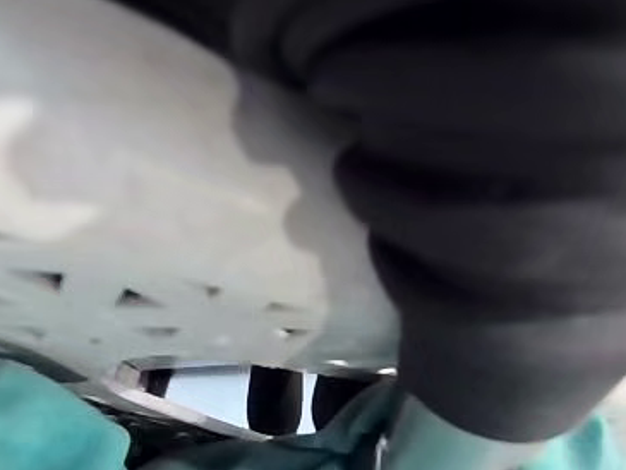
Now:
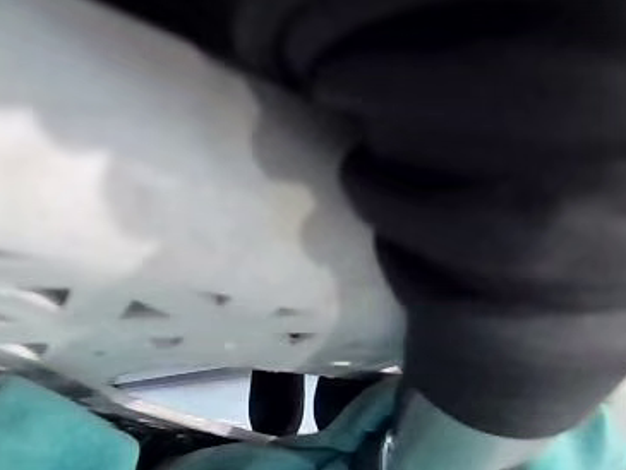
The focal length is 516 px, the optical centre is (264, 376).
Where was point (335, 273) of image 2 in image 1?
moved
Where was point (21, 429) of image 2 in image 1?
moved
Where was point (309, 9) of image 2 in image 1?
on the gripper
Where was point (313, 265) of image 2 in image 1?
moved
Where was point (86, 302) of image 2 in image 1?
moved
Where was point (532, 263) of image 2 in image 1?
on the gripper
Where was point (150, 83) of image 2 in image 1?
moved
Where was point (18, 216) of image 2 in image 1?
moved
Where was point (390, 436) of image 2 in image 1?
on the gripper
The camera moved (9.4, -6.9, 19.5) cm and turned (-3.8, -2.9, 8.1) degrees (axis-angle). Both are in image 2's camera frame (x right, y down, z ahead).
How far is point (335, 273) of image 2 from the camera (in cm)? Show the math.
Same point in image 1: it moved, so can't triangulate
Depth ≈ 7.7 cm
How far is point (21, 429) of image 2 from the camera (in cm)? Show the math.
Same point in image 1: it moved, so can't triangulate
Depth ≈ 8.4 cm
